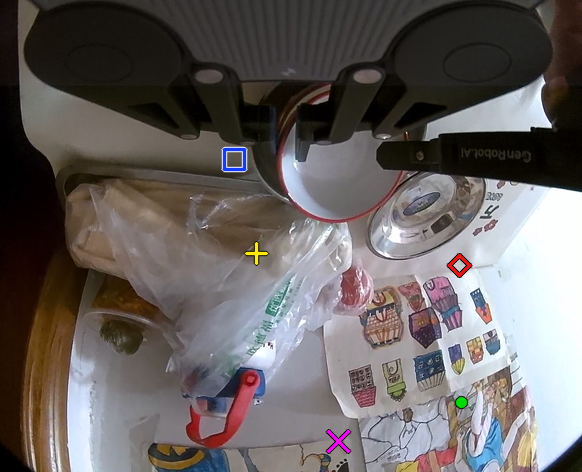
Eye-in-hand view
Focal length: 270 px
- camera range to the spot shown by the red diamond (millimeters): 463
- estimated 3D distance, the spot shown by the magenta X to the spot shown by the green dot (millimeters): 222
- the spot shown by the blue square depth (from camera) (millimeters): 227
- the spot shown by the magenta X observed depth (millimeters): 263
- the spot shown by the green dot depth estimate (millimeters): 295
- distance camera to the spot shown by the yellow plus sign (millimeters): 216
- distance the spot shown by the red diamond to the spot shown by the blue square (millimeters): 487
